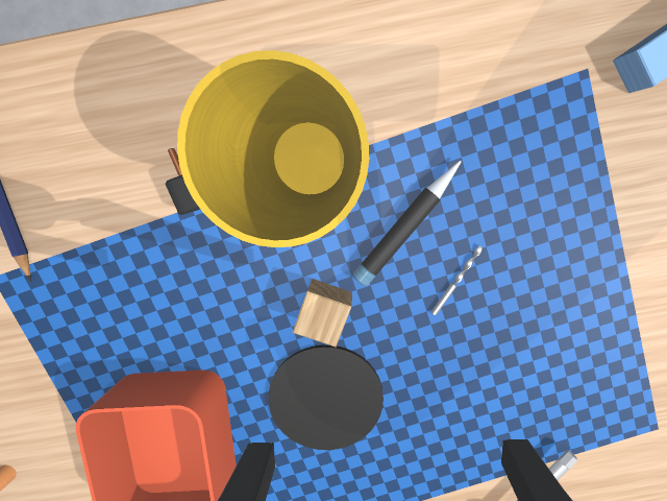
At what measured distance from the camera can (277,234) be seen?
0.170 meters

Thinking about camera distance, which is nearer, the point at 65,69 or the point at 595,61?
the point at 595,61

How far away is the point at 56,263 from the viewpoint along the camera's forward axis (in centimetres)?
29.2

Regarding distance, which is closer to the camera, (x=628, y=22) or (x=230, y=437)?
(x=628, y=22)

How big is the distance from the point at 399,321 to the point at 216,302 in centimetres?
13.6

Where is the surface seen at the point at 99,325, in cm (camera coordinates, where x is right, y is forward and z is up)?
(-17.1, 30.0, -5.5)

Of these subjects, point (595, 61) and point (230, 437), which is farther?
point (230, 437)

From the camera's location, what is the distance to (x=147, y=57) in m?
0.258

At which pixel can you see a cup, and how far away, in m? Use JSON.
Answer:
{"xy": [273, 148], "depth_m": 0.256}

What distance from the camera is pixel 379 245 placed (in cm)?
26.2

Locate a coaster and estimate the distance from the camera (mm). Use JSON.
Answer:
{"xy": [325, 397], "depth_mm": 297}

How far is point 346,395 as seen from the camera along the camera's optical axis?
29.5cm

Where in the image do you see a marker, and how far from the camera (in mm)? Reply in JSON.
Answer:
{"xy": [403, 228], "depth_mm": 255}

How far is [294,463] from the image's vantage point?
1.037ft

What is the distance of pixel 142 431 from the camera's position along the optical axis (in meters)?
0.314

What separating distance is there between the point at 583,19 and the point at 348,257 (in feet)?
0.717

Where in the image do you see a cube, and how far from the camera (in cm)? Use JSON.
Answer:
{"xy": [323, 312], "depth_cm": 25.3}

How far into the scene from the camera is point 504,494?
311 millimetres

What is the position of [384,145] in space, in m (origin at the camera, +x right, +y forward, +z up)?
(0.035, 0.258, 0.071)

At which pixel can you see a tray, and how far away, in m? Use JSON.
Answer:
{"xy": [158, 438], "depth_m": 0.315}

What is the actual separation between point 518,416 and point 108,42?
15.56 inches

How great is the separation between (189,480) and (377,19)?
1.219 feet
